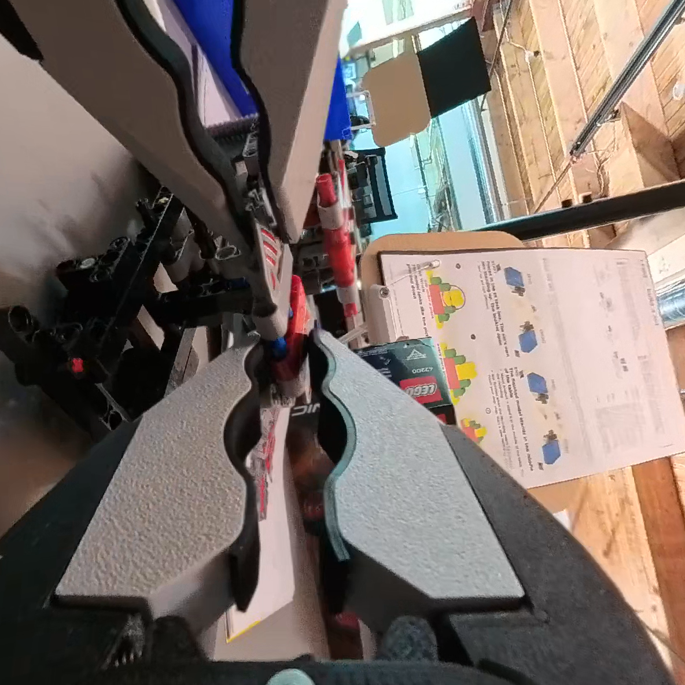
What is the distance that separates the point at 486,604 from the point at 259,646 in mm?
230

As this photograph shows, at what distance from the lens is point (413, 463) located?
0.281 feet

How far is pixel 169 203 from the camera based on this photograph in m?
0.16

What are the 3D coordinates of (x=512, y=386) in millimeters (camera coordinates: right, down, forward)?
(192, 54, 567)

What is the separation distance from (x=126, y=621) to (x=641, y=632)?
0.07m

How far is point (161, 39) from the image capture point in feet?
0.32

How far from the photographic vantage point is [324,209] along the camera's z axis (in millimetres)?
147

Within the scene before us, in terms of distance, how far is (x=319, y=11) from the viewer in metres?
0.09

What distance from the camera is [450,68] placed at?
1930mm

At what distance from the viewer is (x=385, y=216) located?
108.32 inches

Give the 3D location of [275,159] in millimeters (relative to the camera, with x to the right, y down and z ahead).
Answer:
(-17, -42, 110)

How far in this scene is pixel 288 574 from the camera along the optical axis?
1.045ft

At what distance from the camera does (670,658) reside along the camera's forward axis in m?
4.98

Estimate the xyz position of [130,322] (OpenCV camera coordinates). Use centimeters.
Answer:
(-6.1, -0.5, 12.7)
